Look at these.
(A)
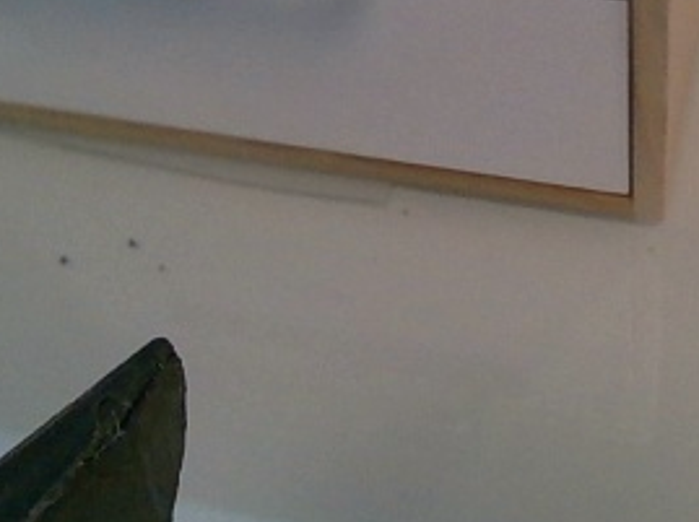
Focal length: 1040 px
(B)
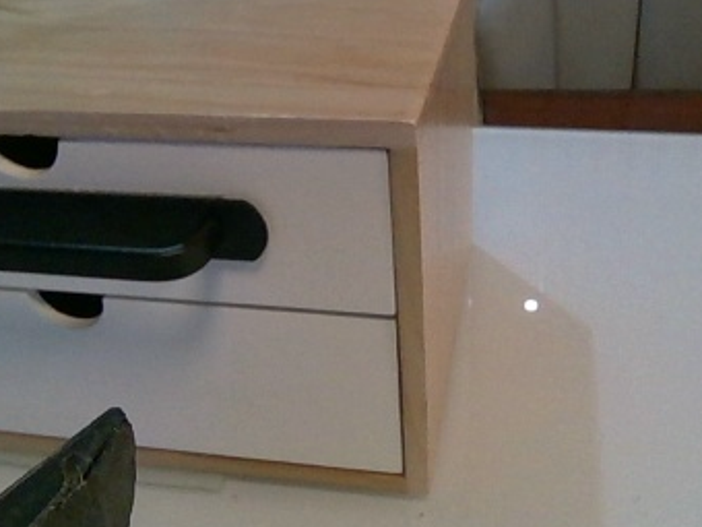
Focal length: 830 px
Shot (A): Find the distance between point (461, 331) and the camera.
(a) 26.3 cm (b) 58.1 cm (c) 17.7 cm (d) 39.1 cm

d

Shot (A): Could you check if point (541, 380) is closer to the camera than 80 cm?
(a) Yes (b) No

a

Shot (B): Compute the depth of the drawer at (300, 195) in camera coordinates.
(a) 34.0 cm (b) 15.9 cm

a

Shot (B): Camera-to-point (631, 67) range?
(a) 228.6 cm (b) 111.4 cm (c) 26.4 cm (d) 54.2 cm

b

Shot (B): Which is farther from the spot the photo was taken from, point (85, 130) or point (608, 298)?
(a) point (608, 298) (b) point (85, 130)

a

